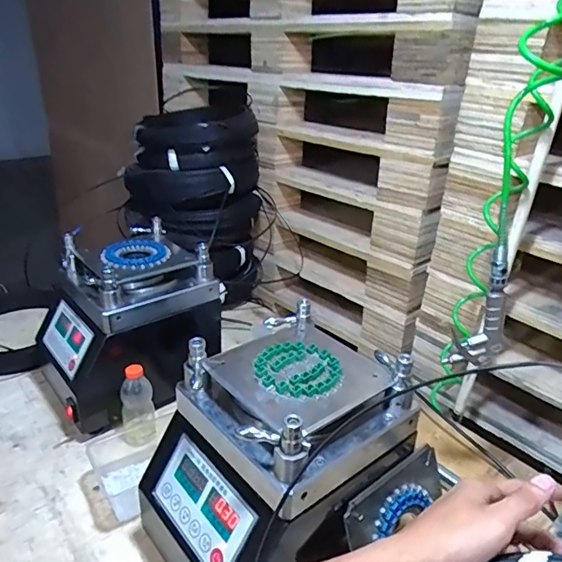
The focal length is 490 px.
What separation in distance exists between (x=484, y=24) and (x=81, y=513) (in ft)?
3.252

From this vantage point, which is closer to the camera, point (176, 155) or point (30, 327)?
point (176, 155)

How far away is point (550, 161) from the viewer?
80.4 cm

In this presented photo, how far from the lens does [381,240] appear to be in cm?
111.0

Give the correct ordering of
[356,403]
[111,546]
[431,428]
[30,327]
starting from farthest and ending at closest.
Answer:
[30,327] > [431,428] > [111,546] > [356,403]

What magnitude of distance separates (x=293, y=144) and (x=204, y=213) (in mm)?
367

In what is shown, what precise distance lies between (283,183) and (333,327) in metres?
0.409

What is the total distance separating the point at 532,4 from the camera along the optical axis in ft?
2.485

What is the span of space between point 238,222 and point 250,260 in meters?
0.106

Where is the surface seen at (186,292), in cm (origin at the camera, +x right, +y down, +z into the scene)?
(-16.9, 2.0, 88.3)

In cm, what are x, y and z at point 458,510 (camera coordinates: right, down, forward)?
(13.3, 17.2, 36.9)

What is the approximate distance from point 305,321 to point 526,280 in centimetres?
55.6

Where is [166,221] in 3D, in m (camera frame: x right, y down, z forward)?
(-0.257, -0.133, 1.106)

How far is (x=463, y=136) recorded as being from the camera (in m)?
0.885

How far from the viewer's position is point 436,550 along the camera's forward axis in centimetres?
34.7

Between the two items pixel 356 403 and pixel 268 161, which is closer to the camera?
pixel 356 403

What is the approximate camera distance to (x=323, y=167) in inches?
56.51

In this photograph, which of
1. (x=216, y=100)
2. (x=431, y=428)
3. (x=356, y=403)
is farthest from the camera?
(x=216, y=100)

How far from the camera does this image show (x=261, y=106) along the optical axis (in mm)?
1307

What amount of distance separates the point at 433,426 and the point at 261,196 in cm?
73.1

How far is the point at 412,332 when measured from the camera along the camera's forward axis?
3.630 feet

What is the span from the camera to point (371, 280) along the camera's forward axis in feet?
3.841

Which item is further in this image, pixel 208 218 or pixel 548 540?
pixel 208 218
